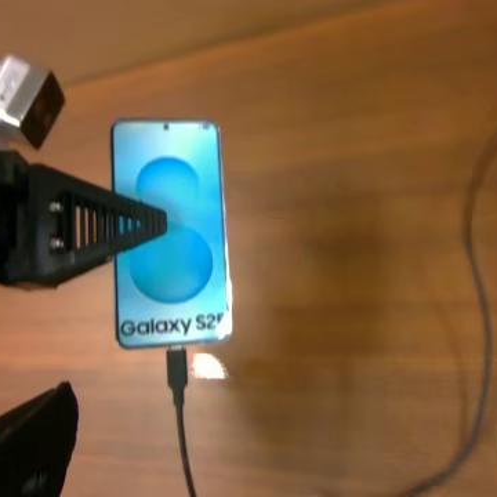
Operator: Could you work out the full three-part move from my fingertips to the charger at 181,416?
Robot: Left 10.0 cm, down 23.5 cm, forward 23.1 cm.
